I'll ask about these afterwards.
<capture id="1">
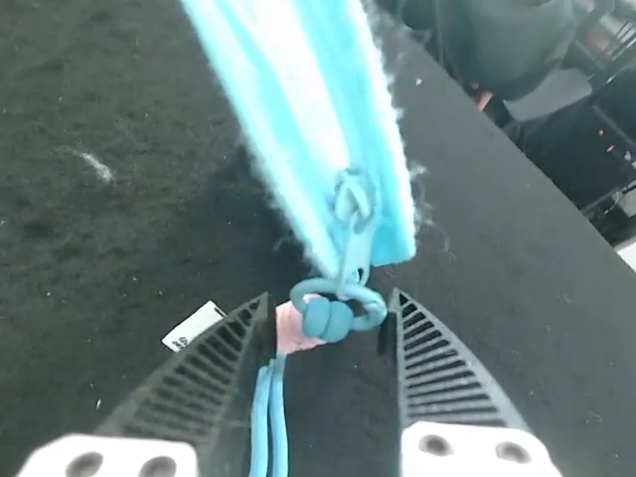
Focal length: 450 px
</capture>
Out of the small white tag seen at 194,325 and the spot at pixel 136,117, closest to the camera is the small white tag seen at 194,325.
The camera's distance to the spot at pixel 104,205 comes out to 22.9 cm.
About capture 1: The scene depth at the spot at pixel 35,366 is 18.5 cm.
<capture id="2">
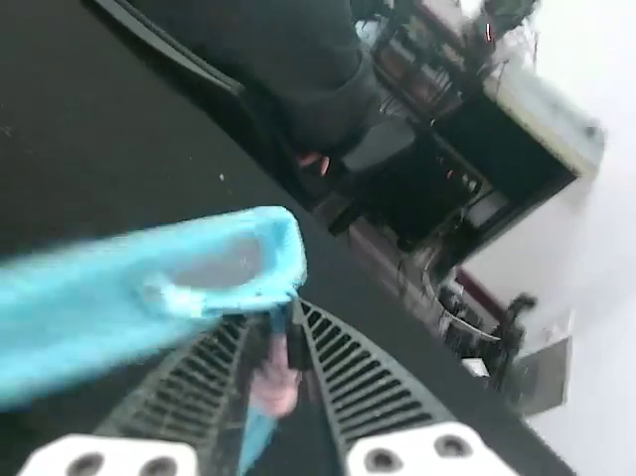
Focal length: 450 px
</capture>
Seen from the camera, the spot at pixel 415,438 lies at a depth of 7.5 cm.
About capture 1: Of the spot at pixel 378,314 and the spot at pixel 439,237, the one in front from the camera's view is the spot at pixel 378,314.
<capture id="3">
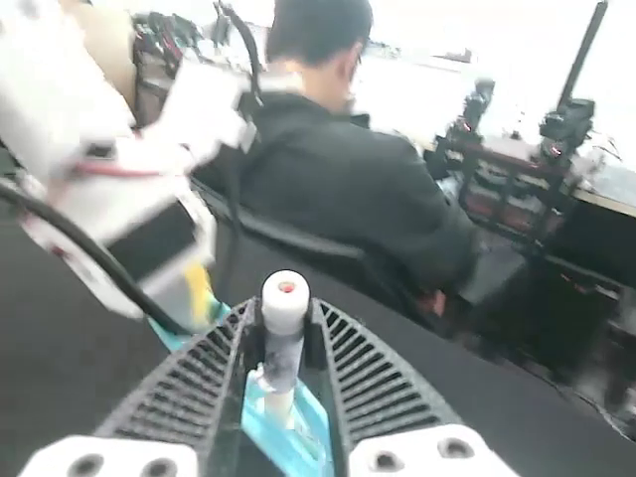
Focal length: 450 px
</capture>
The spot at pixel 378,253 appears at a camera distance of 68.1 cm.
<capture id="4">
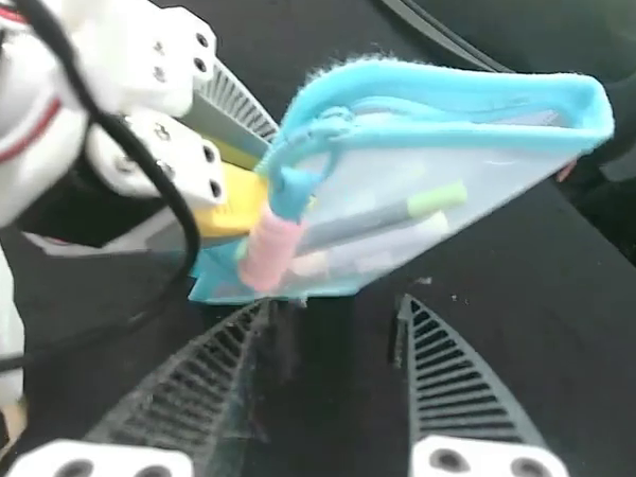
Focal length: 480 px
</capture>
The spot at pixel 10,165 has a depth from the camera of 11.2 cm.
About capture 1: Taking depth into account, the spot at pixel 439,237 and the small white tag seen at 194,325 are 17.5 cm apart.
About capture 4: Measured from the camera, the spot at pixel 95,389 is 27.0 cm away.
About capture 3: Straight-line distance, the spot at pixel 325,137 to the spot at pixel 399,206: 15.2 cm.
